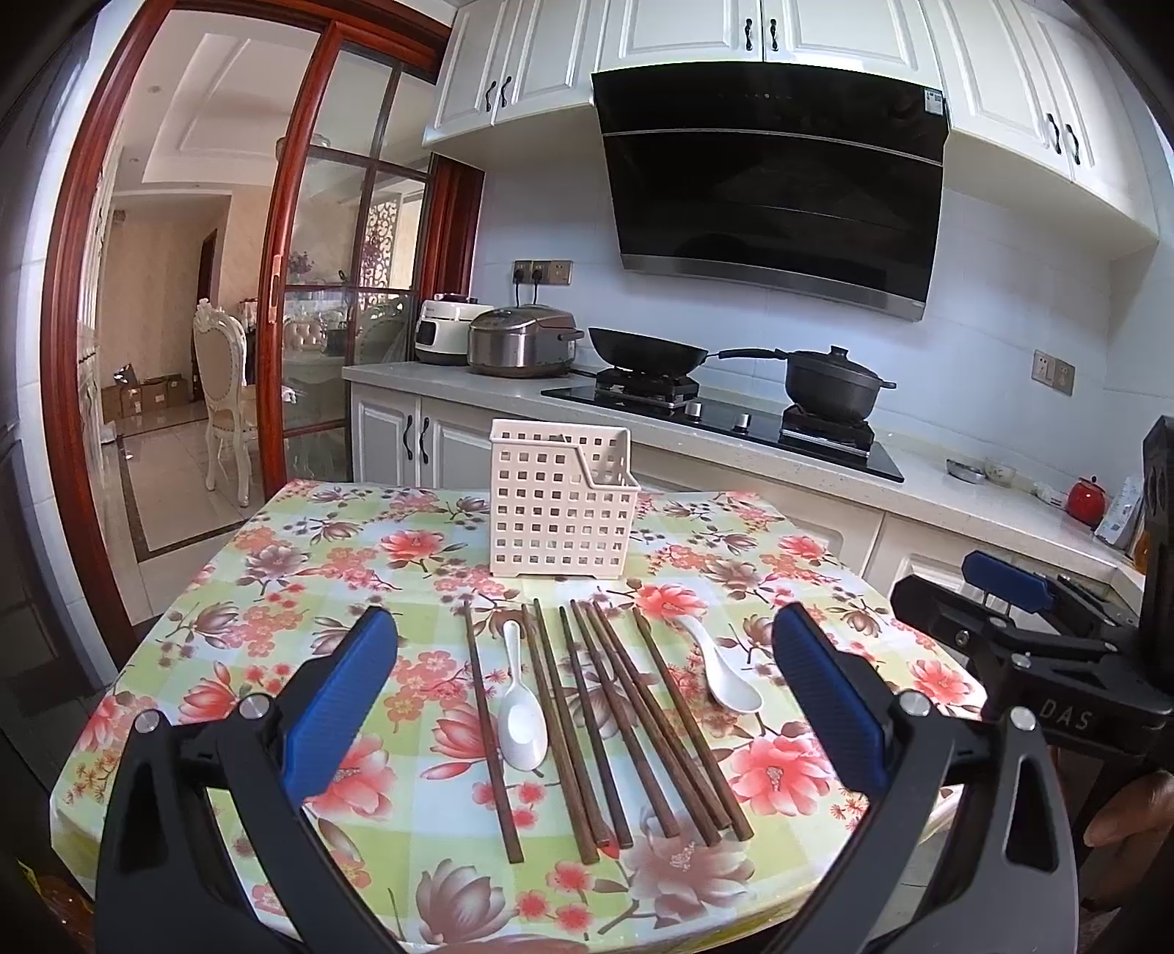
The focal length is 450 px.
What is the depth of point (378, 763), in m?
0.225
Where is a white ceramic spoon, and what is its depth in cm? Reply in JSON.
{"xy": [519, 713], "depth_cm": 26.9}
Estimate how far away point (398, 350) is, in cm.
169.9
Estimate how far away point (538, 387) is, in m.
1.126
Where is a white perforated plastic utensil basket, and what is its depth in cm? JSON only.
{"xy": [564, 492], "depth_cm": 43.3}
